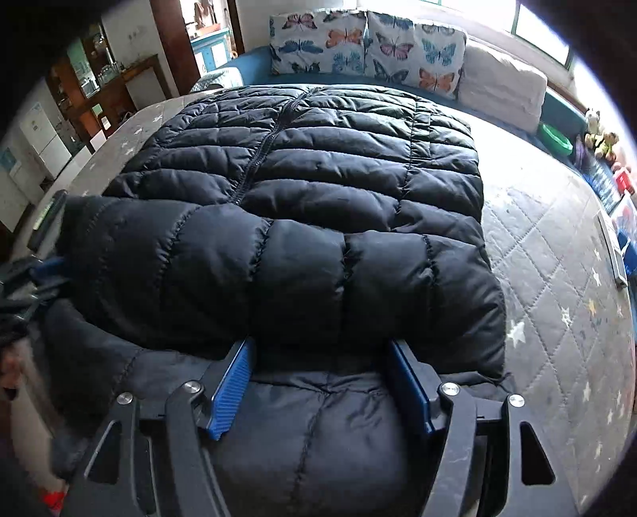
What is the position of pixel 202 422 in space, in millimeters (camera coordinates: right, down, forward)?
(-36, 44, 60)

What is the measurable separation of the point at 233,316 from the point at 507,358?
0.186m

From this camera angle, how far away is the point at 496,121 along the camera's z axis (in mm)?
991

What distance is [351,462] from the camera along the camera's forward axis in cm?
7.1

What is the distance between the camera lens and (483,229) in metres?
0.189

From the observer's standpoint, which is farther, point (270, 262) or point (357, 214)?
point (357, 214)

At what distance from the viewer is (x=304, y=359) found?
4.55 inches

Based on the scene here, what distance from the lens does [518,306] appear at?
0.496ft

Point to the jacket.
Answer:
(299, 179)

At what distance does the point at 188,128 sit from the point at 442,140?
32.7 cm

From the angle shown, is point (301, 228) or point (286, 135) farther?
point (286, 135)

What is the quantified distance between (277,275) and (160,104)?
0.738 metres

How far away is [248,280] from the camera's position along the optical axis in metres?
0.107

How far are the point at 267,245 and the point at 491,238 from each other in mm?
197

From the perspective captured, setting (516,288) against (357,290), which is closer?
(357,290)

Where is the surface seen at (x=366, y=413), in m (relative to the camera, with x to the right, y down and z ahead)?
(0.020, 0.057, 0.090)

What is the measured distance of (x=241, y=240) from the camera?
4.51 inches

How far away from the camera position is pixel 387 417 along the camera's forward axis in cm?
8.7
